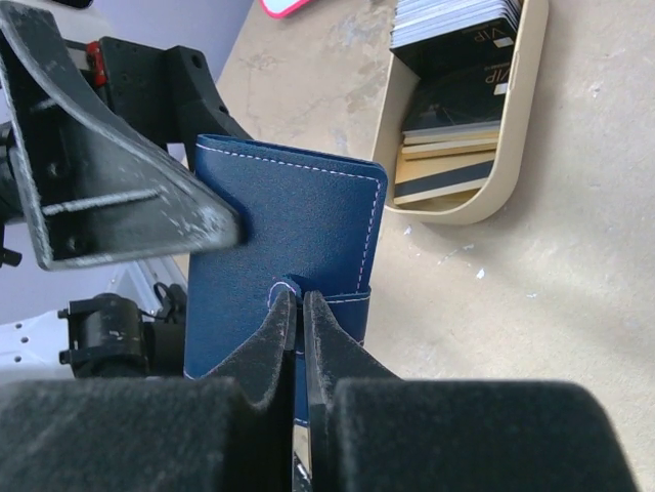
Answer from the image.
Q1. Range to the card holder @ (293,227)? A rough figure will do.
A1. 15 cm

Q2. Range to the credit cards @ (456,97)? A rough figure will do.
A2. 33 cm

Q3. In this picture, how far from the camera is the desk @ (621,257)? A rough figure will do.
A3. 26 cm

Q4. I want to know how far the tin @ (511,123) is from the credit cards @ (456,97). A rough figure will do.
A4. 6 cm

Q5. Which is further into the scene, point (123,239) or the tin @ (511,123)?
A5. The tin @ (511,123)

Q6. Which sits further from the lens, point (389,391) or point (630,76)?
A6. Point (630,76)

